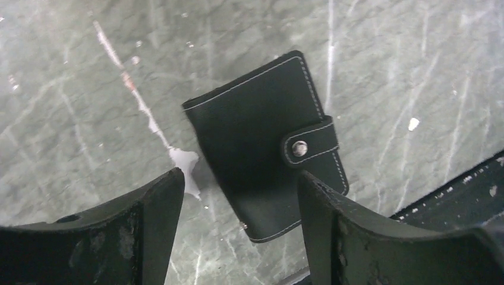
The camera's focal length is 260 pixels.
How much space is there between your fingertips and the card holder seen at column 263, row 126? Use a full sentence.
The card holder seen at column 263, row 126 lies roughly 3.1 cm from the fingertips.
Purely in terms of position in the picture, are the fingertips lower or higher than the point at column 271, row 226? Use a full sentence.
In the picture, the fingertips appear higher than the point at column 271, row 226.
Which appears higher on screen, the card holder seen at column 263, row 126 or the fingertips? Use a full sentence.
The card holder seen at column 263, row 126 is higher in the image.
